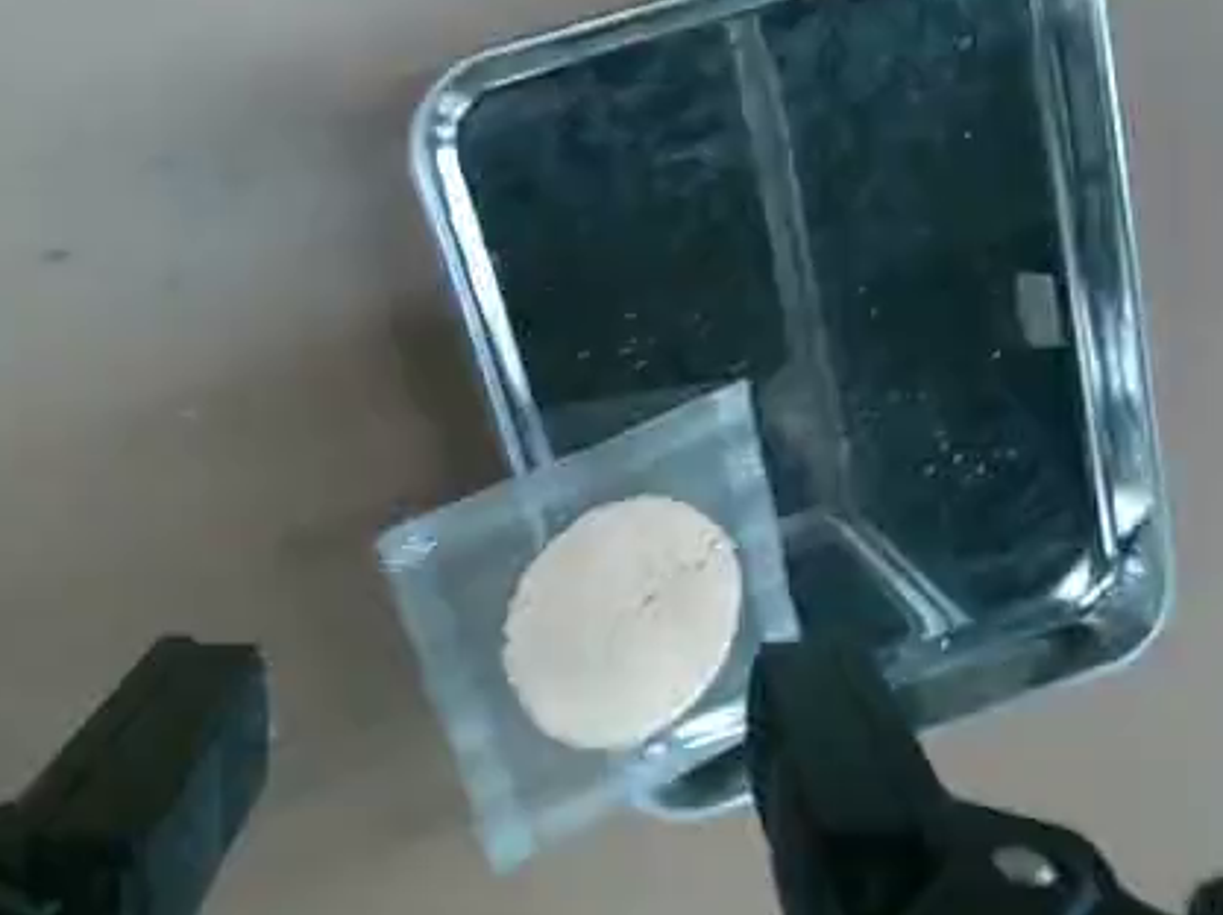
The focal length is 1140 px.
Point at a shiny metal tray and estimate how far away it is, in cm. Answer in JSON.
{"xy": [822, 180], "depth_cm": 35.0}
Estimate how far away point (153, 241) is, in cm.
32.4
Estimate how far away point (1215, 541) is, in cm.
41.0
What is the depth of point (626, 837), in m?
0.405
